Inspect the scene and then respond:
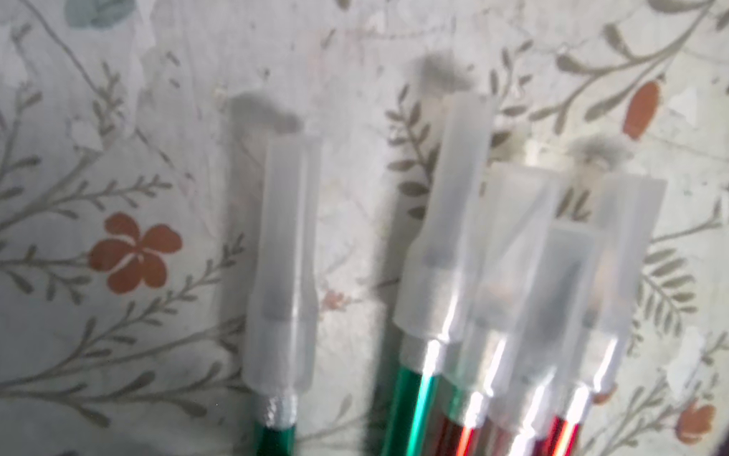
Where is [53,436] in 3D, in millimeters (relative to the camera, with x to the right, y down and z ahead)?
(-55, 35, 75)

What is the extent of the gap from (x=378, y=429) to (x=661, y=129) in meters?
0.08

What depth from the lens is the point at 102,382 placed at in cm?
7.7

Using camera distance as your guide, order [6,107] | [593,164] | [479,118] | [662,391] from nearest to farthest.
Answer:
1. [6,107]
2. [479,118]
3. [593,164]
4. [662,391]

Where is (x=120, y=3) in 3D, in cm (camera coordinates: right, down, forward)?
(-3.6, -3.1, 6.5)

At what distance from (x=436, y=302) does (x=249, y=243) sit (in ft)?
0.11

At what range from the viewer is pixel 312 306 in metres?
0.09

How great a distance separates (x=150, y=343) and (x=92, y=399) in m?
0.01

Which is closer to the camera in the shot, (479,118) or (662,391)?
(479,118)

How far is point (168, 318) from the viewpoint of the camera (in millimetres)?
79

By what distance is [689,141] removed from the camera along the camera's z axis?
4.71 inches

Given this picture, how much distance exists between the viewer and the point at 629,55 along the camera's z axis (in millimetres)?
107

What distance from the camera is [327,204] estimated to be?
0.287ft

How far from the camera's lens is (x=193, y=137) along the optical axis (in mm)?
74

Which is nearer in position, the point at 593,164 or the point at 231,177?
the point at 231,177

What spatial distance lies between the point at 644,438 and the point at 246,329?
0.353ft

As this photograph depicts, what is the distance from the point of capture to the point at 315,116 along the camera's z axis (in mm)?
83

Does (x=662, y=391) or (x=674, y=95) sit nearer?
(x=674, y=95)

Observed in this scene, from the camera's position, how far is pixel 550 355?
0.341 ft

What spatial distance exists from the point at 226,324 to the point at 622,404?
100mm

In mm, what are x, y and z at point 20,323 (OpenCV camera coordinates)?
(-56, 15, 68)

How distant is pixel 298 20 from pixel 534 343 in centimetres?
7.2

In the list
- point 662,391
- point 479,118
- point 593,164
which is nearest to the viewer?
point 479,118
